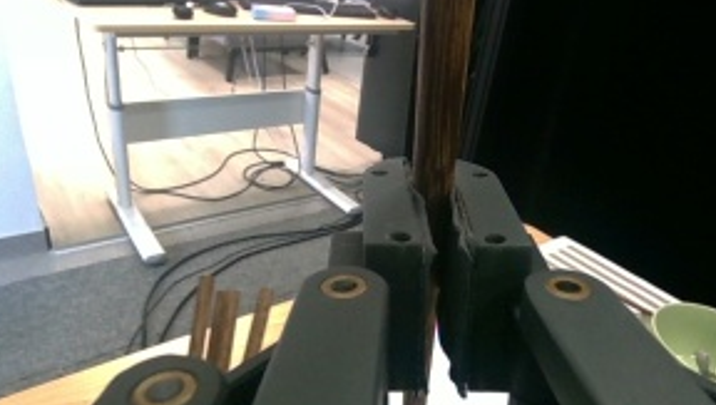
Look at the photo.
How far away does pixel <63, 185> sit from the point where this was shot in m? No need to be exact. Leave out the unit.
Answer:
2.1
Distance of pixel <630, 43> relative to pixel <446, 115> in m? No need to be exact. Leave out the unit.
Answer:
1.6
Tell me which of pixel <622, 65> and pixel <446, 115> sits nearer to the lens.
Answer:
pixel <446, 115>
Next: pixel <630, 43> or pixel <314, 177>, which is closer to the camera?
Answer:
pixel <630, 43>
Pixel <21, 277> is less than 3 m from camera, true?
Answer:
Yes.
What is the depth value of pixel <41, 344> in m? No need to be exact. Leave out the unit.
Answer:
1.4
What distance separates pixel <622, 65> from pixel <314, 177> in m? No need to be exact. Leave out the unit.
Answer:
1.3
